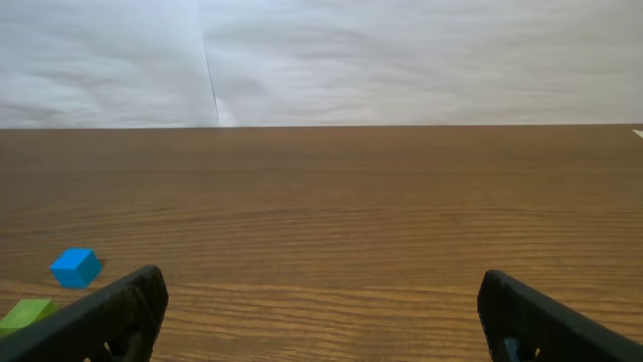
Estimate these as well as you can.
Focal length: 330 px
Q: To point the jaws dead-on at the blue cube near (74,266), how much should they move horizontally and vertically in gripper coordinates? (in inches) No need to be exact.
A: left by 9 in, down by 6 in
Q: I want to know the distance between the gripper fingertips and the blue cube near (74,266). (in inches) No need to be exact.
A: 12 in
